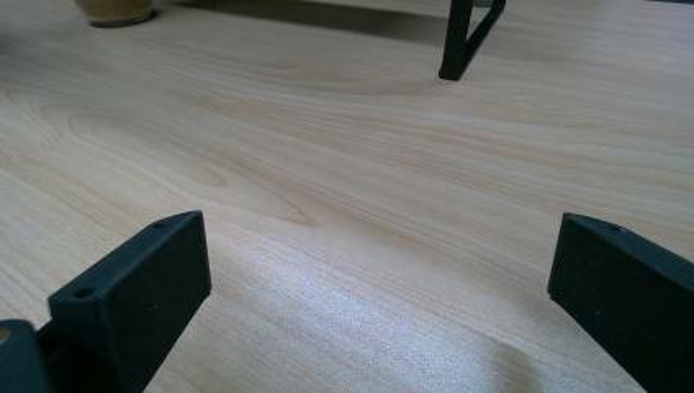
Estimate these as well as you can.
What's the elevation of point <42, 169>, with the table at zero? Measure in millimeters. 0 mm
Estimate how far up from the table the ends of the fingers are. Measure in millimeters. 53 mm
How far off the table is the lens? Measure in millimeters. 133 mm
